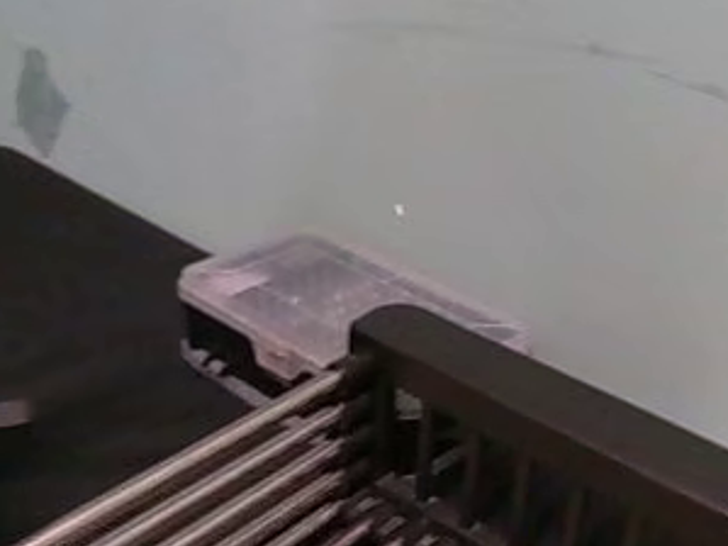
depth reading for the point at 237,45 (inches):
22.2
depth reading for the point at 410,542 (inches):
14.5
depth reading for the point at 354,537 (inches):
14.6
depth reading for the point at 135,525 (inches):
12.1
